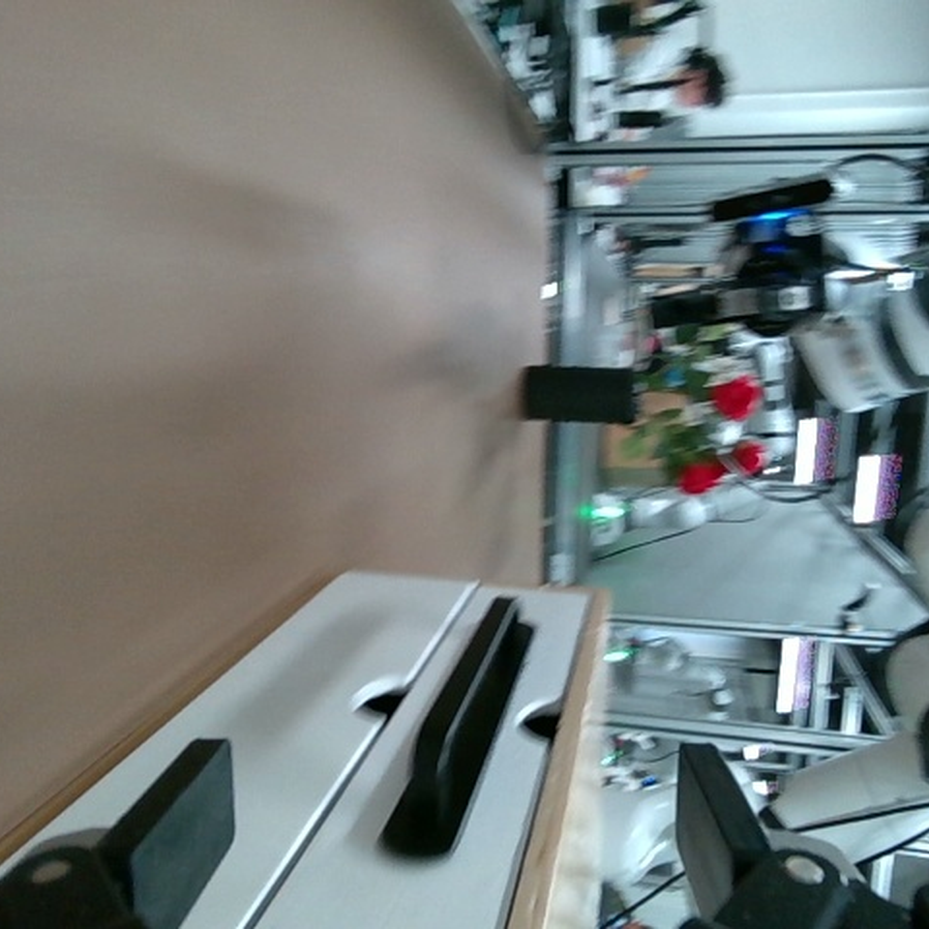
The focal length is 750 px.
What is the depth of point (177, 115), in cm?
36.3
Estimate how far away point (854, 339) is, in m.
0.617
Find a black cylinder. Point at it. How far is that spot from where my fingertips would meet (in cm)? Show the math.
Where the fingertips would meet: at (458, 756), depth ≈ 16.4 cm
Black cylinder: at (562, 395), depth ≈ 124.0 cm
Forward = object depth - fingertip depth = 124.0 - 16.4 = 107.6 cm
Right of the fingertips ≈ 10.4 cm
Down from the fingertips ≈ -19.0 cm
Distance = √(forward² + right² + down²) = √(107.6² + 10.4² + (-19.0)²) = 109.8 cm
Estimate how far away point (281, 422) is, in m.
0.481
